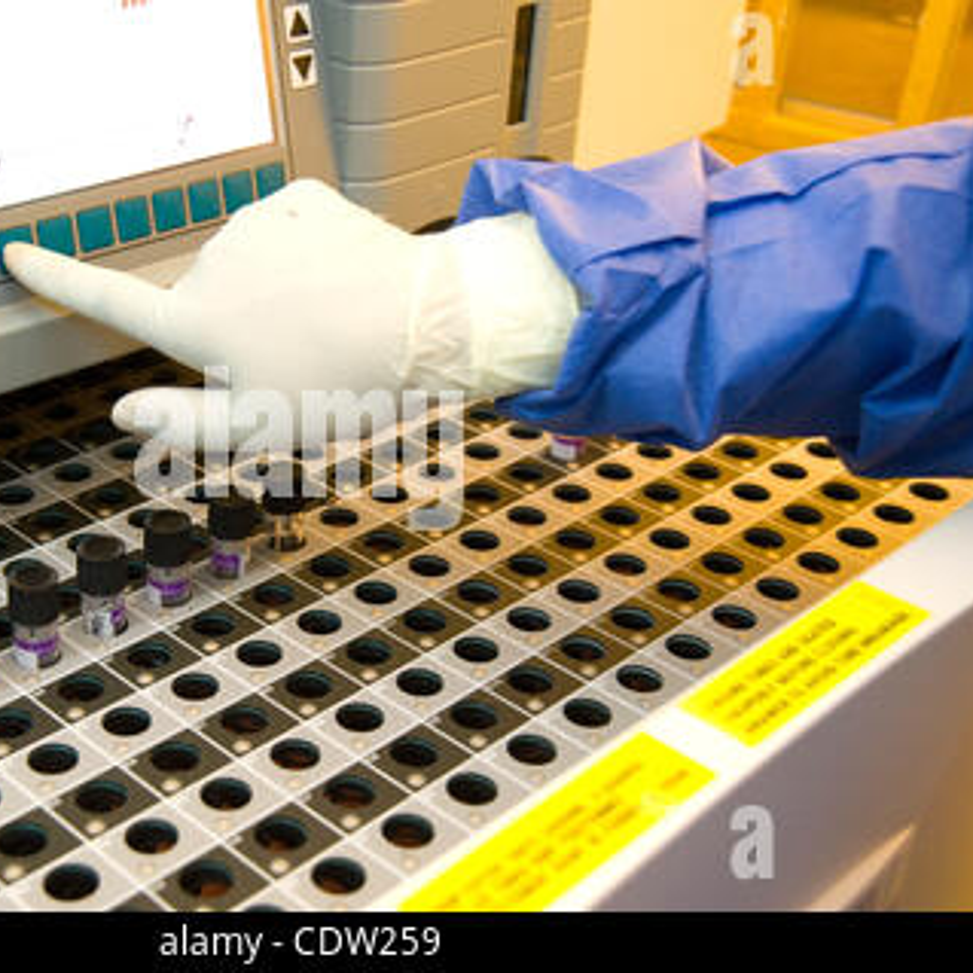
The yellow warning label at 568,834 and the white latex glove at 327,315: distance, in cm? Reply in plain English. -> distance from the yellow warning label at 568,834 to the white latex glove at 327,315 is roughly 21.1 centimeters
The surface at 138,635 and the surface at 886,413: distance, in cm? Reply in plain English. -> distance from the surface at 138,635 to the surface at 886,413 is roughly 29.1 centimeters
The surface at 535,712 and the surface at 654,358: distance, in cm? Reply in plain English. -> distance from the surface at 535,712 to the surface at 654,358 is roughly 13.8 centimeters
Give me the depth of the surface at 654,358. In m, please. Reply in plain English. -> The surface at 654,358 is at a depth of 0.787 meters.
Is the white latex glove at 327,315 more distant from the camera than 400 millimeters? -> yes
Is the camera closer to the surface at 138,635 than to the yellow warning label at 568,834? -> no
